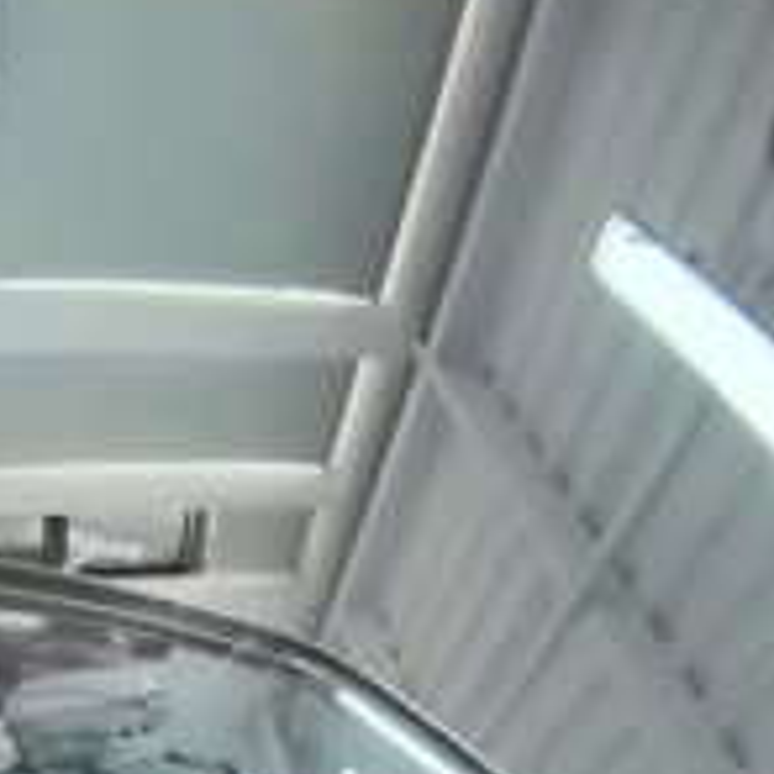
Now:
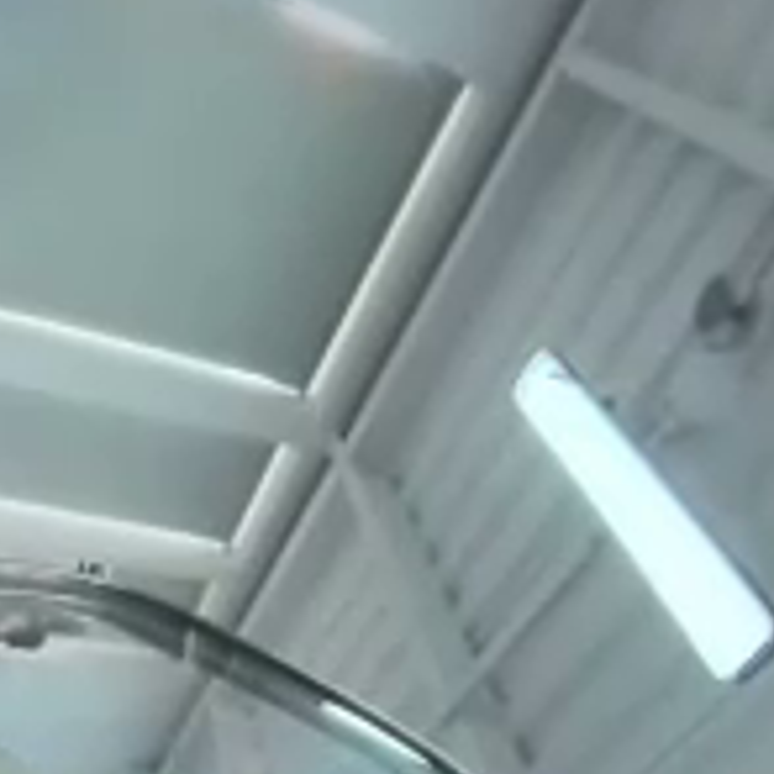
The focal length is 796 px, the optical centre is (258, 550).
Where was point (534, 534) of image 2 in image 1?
[637, 405]
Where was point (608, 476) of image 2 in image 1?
[703, 334]
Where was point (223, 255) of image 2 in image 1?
[271, 177]
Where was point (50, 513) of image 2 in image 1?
[151, 468]
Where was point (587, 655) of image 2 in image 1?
[710, 521]
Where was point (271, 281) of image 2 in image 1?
[323, 194]
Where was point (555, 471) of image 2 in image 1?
[648, 337]
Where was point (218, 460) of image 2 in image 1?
[304, 384]
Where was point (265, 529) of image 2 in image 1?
[362, 446]
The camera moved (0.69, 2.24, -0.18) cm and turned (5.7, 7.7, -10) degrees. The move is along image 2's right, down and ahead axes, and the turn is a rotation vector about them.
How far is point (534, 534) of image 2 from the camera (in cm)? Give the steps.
In image 1: (637, 405)
Lens distortion: too large to triangulate
Depth by eye ~ 272.0 cm
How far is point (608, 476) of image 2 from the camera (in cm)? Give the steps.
In image 1: (703, 334)
Lens distortion: too large to triangulate
Depth by eye ~ 198.4 cm
